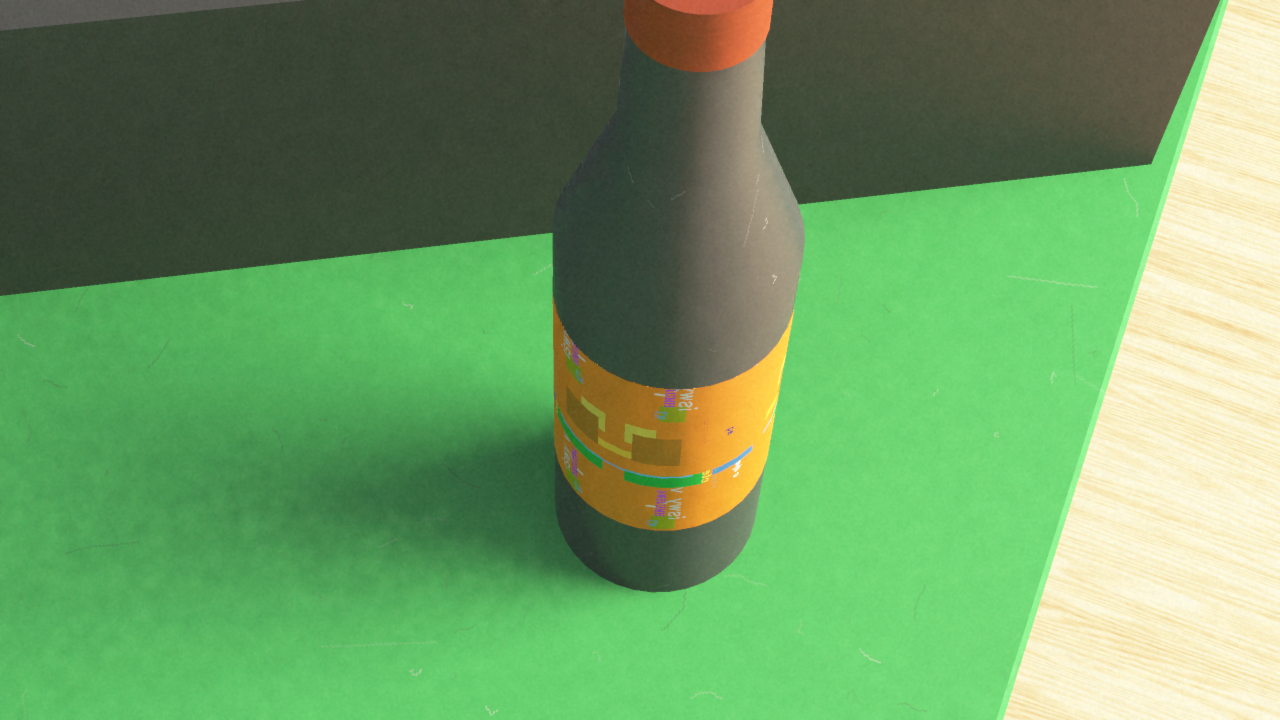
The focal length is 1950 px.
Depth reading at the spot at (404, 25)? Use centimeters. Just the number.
53.4
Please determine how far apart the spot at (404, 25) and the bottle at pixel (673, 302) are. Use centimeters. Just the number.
14.2
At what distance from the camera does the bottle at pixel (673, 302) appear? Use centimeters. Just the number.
43.9
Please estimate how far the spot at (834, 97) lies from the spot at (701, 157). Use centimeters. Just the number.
19.0
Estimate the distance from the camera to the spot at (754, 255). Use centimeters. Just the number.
43.9
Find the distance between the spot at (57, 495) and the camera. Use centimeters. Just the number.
57.3
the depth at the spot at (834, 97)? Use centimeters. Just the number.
59.2
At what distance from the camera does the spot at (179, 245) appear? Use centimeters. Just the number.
60.2
